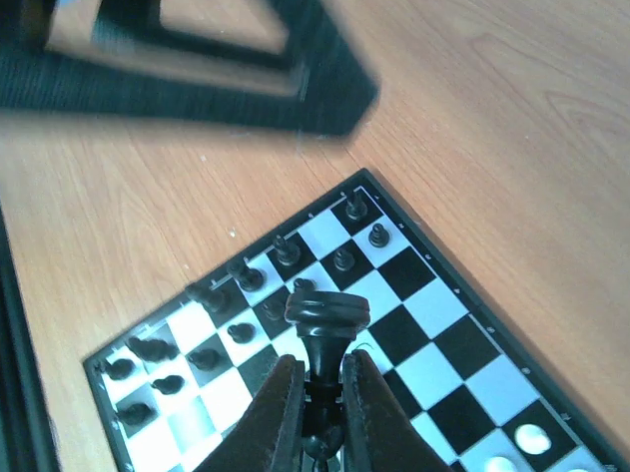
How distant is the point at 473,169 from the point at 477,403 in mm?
182

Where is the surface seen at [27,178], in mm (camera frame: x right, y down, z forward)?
(-315, -63, 425)

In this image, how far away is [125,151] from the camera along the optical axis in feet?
1.350

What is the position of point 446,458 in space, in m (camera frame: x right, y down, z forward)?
(0.081, 0.137, 0.239)

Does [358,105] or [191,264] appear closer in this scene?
[358,105]

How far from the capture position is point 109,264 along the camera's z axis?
0.361 meters

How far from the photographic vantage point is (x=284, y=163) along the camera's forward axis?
1.197 ft

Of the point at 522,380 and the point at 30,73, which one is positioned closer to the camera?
the point at 30,73

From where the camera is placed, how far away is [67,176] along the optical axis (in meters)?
0.415

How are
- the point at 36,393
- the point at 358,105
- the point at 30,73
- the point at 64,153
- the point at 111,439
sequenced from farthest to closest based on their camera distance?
the point at 64,153 > the point at 36,393 > the point at 111,439 > the point at 358,105 > the point at 30,73

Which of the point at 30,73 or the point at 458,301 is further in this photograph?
the point at 458,301

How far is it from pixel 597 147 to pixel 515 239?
0.106 m

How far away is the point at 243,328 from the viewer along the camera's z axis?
29.0cm

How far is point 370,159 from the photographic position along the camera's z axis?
348 mm

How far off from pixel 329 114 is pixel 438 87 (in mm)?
315

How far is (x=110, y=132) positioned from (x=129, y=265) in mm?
167

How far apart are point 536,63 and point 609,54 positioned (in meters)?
0.059

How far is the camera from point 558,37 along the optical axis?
35.6cm

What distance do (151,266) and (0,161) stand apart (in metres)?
0.258

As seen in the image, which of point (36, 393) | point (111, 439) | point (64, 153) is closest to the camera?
point (111, 439)

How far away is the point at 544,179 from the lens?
30.9cm

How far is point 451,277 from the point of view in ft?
0.917

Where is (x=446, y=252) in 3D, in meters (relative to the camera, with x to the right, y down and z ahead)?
(0.102, 0.013, 0.303)
